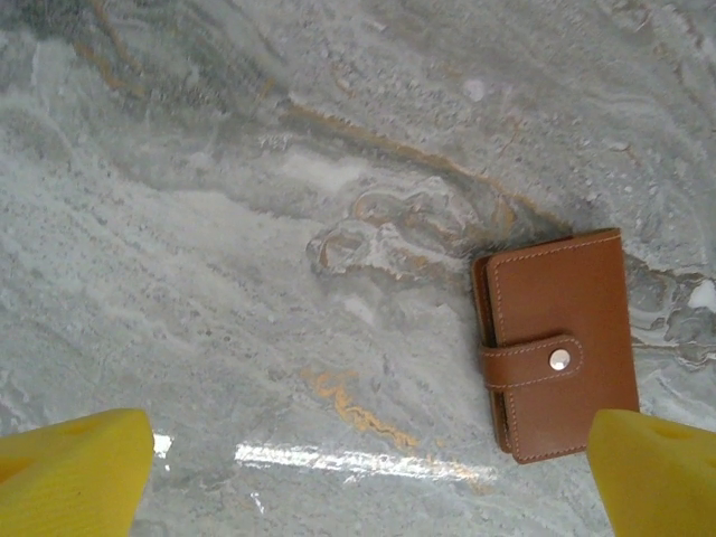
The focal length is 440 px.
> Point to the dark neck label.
Not in this picture.
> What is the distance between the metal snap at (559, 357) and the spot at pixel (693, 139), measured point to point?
145 mm.
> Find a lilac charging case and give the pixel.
Not in this picture.
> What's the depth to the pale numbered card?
Not in this picture.
